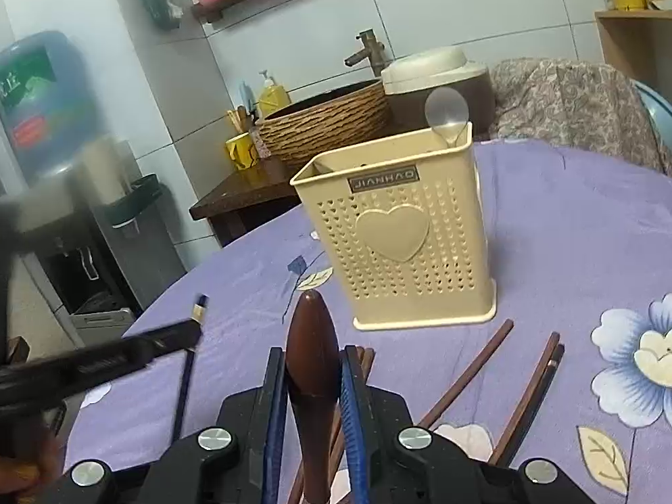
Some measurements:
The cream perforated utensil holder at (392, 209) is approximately 12.8 centimeters in width.
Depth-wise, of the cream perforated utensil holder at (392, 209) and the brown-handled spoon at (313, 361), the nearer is the brown-handled spoon.
